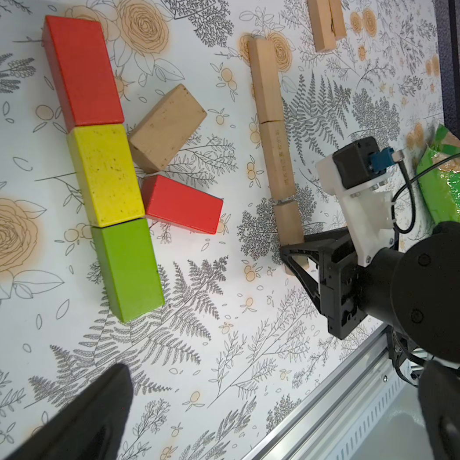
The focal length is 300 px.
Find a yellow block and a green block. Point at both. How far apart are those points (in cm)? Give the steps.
Yellow block: at (98, 145), depth ≈ 18.5 cm
Green block: at (121, 241), depth ≈ 19.4 cm
Offset across the image ≈ 5.9 cm
Depth offset = 19.4 − 18.5 = 0.9 cm
Straight-line distance = √(offset across the image² + depth offset²) = √(5.9² + 0.9²) = 6.0 cm
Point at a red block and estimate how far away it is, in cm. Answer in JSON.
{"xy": [74, 42], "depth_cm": 17.8}
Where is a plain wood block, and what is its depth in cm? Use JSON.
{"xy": [171, 123], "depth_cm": 21.7}
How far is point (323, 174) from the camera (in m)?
0.26
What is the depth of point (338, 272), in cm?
23.7
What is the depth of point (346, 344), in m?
0.41
